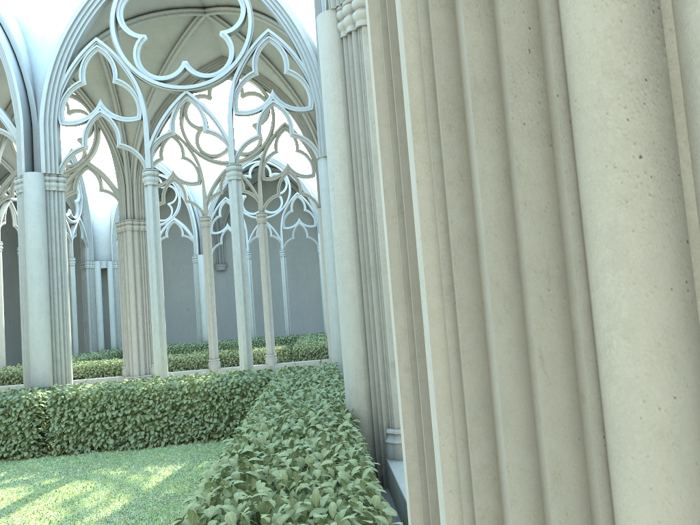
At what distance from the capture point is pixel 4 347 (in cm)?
1512

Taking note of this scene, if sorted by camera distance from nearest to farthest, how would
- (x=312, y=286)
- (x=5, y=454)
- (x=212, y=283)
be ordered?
(x=5, y=454) < (x=212, y=283) < (x=312, y=286)

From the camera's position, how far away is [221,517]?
98.1 inches

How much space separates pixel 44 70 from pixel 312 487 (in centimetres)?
919

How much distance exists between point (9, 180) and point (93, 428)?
823cm

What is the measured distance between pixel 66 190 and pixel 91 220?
8.06 meters

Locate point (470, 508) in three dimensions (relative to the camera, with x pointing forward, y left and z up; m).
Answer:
(0.87, -0.17, -0.35)

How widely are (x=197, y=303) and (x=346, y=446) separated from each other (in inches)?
764

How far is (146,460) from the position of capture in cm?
725

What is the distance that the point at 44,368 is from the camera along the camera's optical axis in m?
8.76

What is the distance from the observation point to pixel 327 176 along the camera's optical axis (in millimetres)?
9382

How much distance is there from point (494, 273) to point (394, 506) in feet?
11.7

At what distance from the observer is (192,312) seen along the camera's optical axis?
2620 centimetres

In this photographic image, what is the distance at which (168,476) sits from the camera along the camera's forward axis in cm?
640

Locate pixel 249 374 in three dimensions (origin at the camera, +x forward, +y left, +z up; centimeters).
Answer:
(915, 152, -169)

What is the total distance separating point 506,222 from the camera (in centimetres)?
85

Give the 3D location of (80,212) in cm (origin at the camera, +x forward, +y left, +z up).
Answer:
(2080, 925, 172)

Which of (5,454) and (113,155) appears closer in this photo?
(5,454)

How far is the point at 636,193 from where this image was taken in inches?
28.8

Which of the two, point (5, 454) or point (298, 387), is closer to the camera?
point (298, 387)

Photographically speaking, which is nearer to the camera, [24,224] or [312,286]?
[24,224]

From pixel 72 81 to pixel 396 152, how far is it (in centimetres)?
1355

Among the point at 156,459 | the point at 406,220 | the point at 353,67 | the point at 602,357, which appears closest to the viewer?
the point at 602,357
